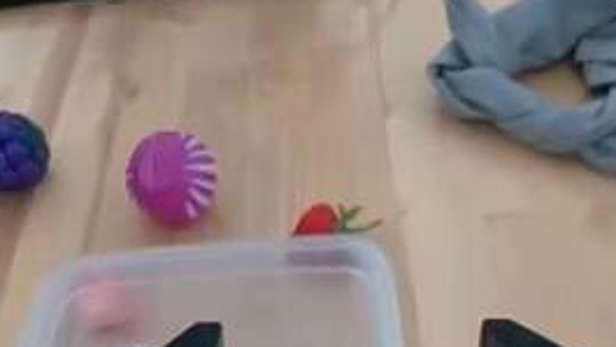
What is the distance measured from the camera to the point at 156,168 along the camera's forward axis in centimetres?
43.4

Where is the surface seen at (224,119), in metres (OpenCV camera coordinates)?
(-0.059, -0.037, 0.529)

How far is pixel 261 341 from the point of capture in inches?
15.20

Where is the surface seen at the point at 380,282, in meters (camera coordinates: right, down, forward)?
(0.033, 0.051, 0.346)

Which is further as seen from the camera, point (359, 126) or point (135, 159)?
point (359, 126)

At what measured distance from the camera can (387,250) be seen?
0.43 metres

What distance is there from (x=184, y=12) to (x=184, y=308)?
33.3 cm

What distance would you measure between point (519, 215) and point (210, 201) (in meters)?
0.18

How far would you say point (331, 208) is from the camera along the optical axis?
424 mm

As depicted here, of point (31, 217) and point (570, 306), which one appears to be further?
point (31, 217)

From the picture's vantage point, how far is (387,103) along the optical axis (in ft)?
1.72

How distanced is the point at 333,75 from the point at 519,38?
13.1 centimetres

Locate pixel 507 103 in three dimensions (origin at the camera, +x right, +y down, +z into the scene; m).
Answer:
(0.123, -0.042, 0.475)

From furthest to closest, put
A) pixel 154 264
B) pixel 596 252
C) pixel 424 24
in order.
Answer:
1. pixel 424 24
2. pixel 596 252
3. pixel 154 264

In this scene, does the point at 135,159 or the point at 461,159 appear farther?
the point at 461,159

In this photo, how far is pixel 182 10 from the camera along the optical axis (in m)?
0.65

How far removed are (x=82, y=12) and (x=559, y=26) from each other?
396mm

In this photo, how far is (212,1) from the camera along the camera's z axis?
25.86 inches

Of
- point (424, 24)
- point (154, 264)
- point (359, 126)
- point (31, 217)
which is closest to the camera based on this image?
point (154, 264)

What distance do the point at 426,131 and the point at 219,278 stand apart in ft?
0.63

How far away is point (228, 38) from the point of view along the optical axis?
610mm

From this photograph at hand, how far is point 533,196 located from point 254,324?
0.18m

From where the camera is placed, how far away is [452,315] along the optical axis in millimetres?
388
